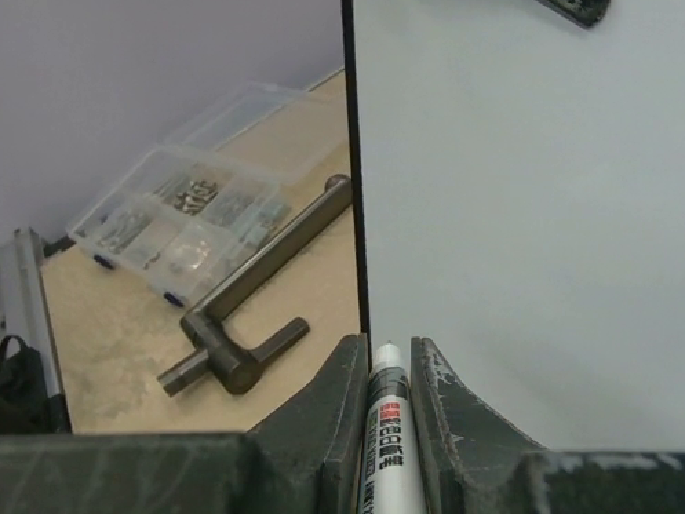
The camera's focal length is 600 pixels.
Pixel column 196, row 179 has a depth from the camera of 24.4 inches.
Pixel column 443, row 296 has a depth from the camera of 10.3 inches.
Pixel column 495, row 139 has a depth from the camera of 9.0 inches.
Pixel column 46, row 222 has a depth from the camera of 28.5 inches.
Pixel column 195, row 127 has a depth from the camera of 27.5 inches.
